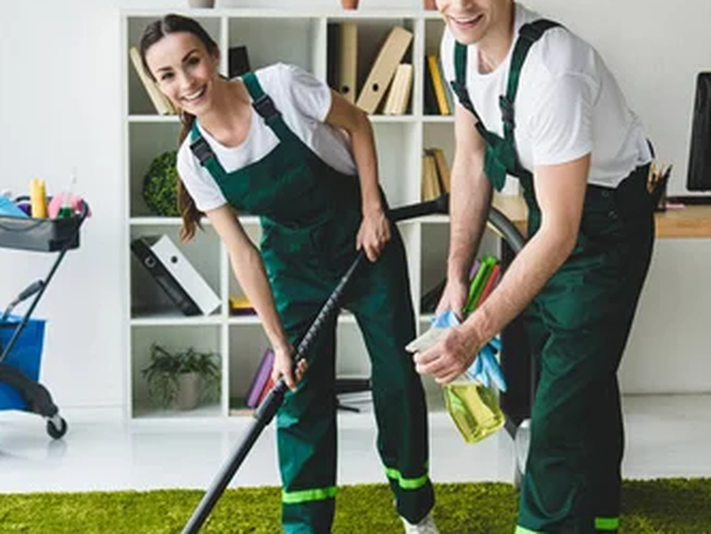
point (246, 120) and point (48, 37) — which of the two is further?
point (48, 37)

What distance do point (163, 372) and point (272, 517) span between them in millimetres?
1413

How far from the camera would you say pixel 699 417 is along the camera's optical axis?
5.26 meters

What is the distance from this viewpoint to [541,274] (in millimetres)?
2690

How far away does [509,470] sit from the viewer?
453 centimetres

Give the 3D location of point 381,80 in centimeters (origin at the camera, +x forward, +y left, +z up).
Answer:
(515, -9, 65)

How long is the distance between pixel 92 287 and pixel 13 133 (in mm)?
610

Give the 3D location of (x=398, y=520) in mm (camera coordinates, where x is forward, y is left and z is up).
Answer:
(3933, -115, -678)

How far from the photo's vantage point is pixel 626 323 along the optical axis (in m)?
2.93

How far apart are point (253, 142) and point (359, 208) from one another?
0.32 metres

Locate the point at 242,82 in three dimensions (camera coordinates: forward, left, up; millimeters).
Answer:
(3317, 255, 415)

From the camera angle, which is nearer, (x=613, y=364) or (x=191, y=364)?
(x=613, y=364)

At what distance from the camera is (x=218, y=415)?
5.17 meters

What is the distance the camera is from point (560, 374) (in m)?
2.89

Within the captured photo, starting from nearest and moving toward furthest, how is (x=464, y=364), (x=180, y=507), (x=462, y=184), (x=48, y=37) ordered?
(x=464, y=364) → (x=462, y=184) → (x=180, y=507) → (x=48, y=37)

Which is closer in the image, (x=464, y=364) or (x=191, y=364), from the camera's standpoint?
(x=464, y=364)

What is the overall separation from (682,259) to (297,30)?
5.48ft

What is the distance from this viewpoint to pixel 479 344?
8.80 ft

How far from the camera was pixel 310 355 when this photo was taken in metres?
3.38

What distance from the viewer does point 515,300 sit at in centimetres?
269

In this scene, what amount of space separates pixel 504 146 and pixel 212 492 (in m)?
1.03

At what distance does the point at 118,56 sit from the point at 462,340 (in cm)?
276

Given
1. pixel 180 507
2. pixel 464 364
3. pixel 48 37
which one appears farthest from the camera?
pixel 48 37
